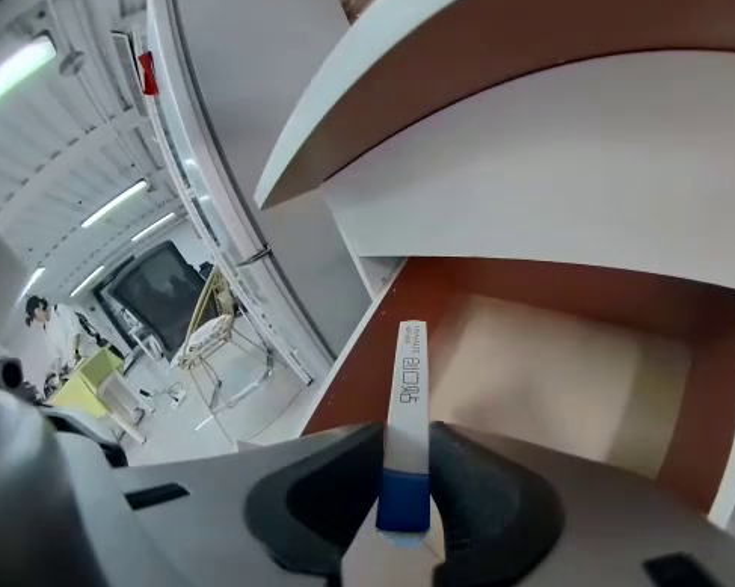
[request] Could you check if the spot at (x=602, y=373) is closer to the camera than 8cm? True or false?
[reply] False.
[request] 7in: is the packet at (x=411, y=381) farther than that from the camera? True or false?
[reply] False.
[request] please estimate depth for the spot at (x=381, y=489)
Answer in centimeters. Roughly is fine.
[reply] 8
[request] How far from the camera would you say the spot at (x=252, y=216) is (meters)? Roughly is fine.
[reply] 0.46
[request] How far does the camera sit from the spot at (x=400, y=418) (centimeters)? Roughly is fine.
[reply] 10
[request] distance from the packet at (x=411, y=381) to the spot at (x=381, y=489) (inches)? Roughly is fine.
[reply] 2
